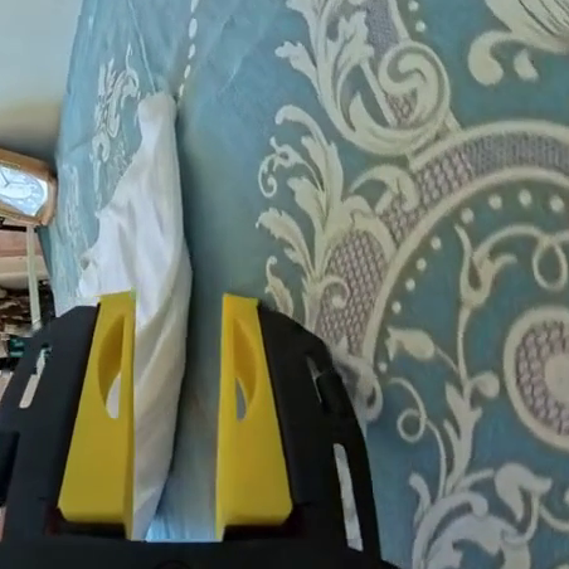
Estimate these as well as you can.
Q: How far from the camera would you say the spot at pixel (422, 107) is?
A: Maybe 11.6 cm.
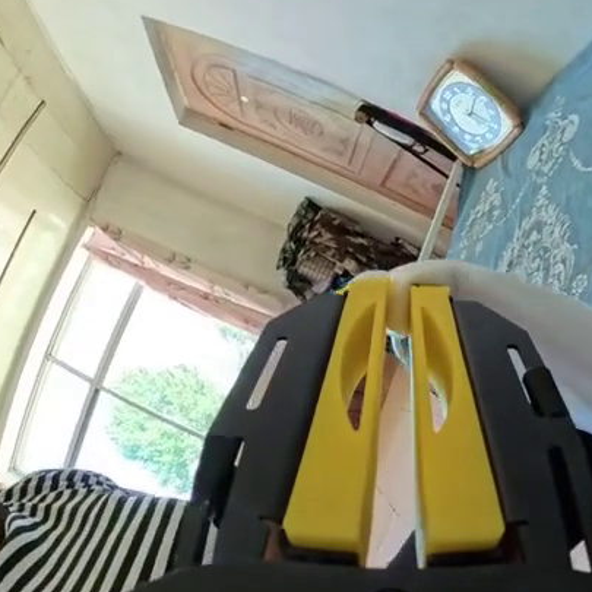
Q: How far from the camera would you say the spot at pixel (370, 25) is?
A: Maybe 143.8 cm.
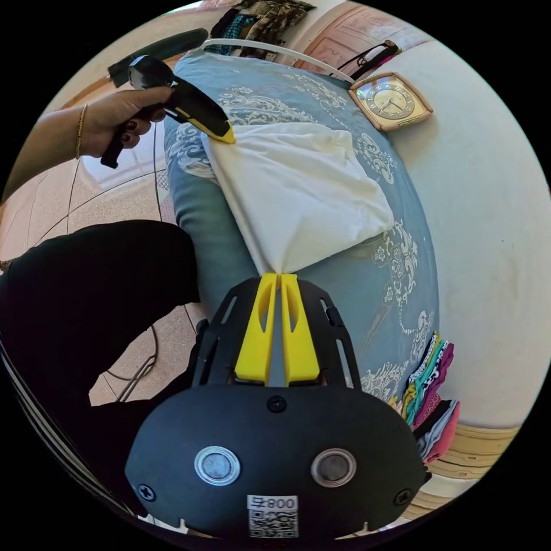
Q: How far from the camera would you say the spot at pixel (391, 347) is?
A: Maybe 43.0 cm.
